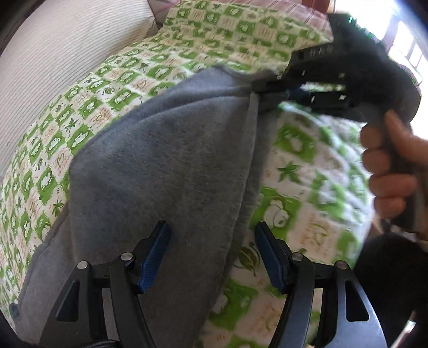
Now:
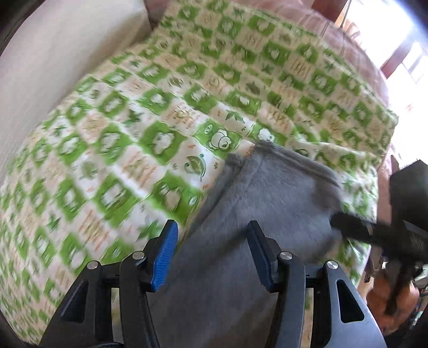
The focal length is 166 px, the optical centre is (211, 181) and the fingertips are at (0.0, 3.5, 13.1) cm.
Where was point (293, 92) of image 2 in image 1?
[261, 48]
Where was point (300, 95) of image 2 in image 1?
[267, 49]
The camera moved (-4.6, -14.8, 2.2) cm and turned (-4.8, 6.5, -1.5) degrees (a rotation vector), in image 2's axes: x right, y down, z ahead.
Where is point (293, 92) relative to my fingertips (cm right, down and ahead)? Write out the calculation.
Same point in image 1: (261, 48)
Lens distortion: too large to triangulate
Depth ≈ 20.5 cm
Right of the camera ≈ 12.4 cm
Down from the camera ≈ -13.5 cm
From the fingertips = (right, down, depth) - fingertips = (12.4, -13.5, 20.5) - (0.0, 3.5, 13.1) = (12.4, -17.0, 7.4) cm
Would the fingertips close on that exact spot? no
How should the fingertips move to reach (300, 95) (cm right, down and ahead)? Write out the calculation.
Same point in image 1: (267, 49)
Lens distortion: too large to triangulate
Depth ≈ 20.5 cm
Right of the camera ≈ 13.7 cm
Down from the camera ≈ -13.2 cm
From the fingertips = (right, down, depth) - fingertips = (13.7, -13.2, 20.5) - (0.0, 3.5, 13.1) = (13.7, -16.7, 7.4) cm
Would the fingertips close on that exact spot? no
